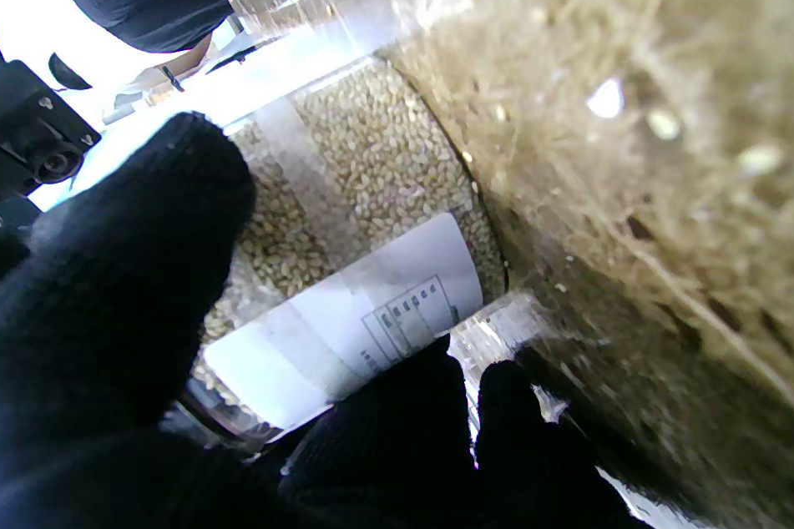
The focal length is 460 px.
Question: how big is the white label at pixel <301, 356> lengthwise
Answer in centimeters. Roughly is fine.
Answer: Approximately 6 cm

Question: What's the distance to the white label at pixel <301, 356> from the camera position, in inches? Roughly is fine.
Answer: Approximately 4 in

